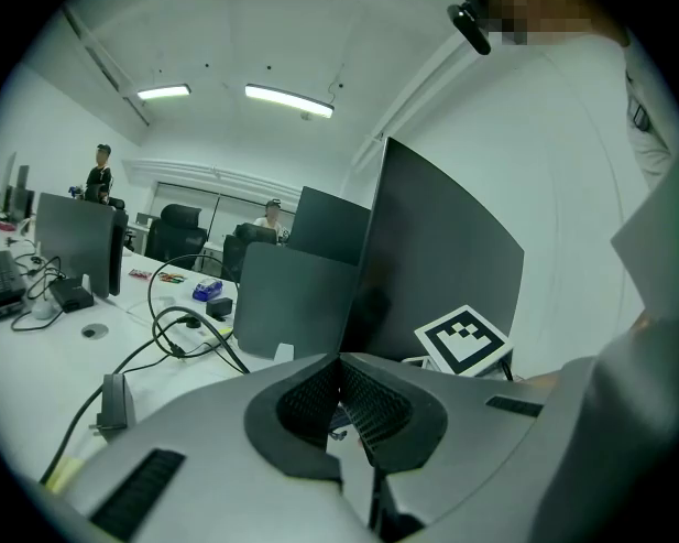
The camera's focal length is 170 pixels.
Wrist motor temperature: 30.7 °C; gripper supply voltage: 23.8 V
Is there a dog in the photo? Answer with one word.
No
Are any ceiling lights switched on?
Yes, the long lights on the ceiling are on.
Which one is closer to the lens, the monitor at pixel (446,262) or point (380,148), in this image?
The monitor at pixel (446,262)
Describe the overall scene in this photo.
This is a wide-angle view of a white-walled office, seen from just behind a grey gripper with black pads. A white desk holds monitors, tangled black cables and a few small items, and there are black office chairs behind it. People can be seen in the background, and someone is close to the camera on the right.
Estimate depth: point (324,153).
109.5in
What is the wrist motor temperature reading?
30.7 °C
